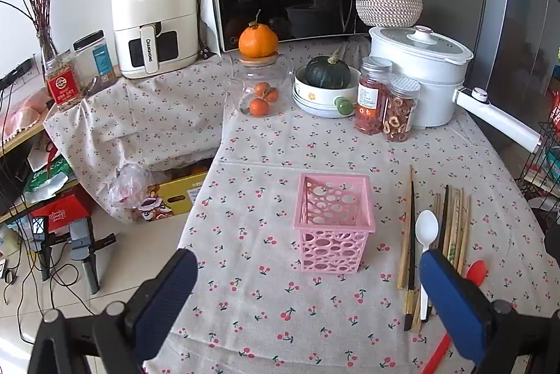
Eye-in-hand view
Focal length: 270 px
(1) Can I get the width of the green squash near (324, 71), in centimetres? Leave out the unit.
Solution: 10
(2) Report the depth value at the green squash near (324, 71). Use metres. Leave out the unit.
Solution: 0.51
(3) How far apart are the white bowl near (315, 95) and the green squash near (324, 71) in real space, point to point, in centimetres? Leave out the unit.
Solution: 6
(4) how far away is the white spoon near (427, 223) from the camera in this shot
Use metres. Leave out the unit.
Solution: 0.34
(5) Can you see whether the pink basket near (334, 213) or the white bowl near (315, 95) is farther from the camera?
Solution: white bowl
